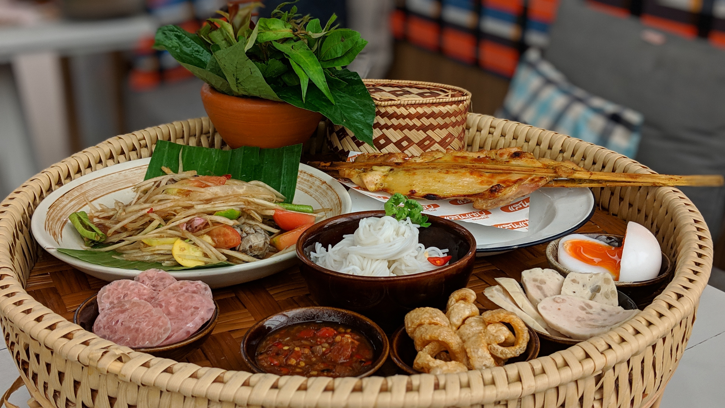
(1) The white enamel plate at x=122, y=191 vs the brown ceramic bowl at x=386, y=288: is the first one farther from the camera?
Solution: yes
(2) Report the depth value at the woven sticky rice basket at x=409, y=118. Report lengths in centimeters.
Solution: 75.0 centimeters
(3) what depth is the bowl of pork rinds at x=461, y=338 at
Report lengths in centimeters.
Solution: 52.8 centimeters
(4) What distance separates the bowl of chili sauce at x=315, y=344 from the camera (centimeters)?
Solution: 52.7 centimeters
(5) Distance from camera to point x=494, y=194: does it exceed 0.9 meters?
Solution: no
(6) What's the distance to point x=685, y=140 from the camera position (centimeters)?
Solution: 104.7 centimeters
